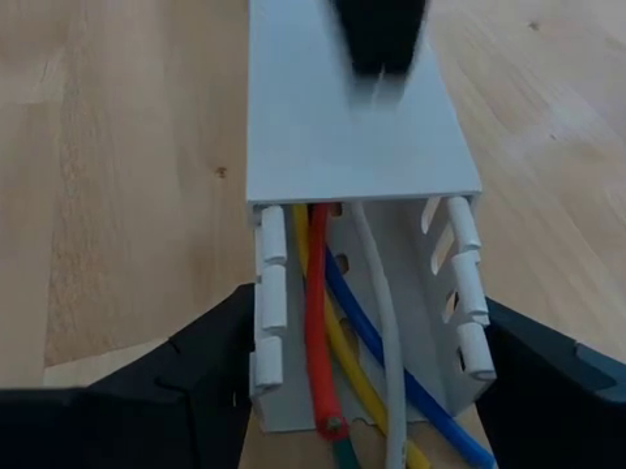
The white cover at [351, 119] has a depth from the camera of 99 mm.
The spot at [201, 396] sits 66 mm from the camera.
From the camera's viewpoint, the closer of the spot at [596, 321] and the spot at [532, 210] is the spot at [596, 321].
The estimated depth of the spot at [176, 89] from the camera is 177 mm.
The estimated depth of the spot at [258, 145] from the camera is 94 mm.
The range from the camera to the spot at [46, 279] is 125 mm.
